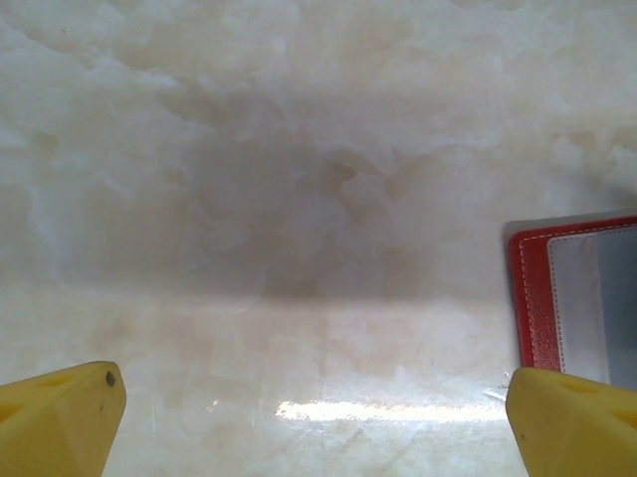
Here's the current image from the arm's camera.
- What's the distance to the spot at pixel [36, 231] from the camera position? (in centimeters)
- 16.1 cm
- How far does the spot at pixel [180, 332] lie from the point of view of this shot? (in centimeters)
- 16.1 cm
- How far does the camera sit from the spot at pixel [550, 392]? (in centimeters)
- 7.9 cm
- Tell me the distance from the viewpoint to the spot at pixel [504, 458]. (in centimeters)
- 16.0 cm
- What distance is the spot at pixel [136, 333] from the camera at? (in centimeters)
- 16.2 cm
